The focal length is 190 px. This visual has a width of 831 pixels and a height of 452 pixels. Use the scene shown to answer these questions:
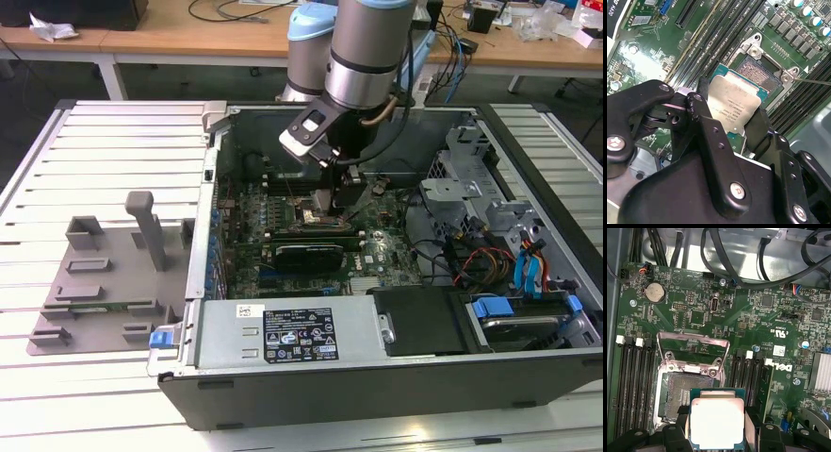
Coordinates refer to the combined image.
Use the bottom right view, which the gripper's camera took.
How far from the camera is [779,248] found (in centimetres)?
22.1

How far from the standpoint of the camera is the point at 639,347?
7.59 inches

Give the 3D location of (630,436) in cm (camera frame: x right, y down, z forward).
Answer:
(-4.8, 5.2, 9.5)

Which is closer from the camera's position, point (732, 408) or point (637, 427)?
point (732, 408)

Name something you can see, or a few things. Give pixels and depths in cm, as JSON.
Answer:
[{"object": "green motherboard", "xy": [767, 321], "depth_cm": 21.2}, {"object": "cpu", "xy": [716, 424], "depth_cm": 14.2}, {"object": "open socket", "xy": [676, 396], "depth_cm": 20.7}]

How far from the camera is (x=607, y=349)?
193 millimetres

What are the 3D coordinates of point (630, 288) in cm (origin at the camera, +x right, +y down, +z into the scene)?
(-9.8, -5.7, 19.8)

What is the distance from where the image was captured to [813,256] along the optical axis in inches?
8.85

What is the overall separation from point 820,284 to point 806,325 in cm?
5.4

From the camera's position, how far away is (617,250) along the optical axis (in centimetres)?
18.5

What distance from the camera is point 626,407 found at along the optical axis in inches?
8.09

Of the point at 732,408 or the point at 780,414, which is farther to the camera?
the point at 780,414

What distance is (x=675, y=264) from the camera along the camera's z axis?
214 mm

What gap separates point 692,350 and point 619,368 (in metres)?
0.086

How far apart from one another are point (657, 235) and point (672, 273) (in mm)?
50

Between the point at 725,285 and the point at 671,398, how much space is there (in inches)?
5.56

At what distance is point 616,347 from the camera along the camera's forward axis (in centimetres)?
19.9
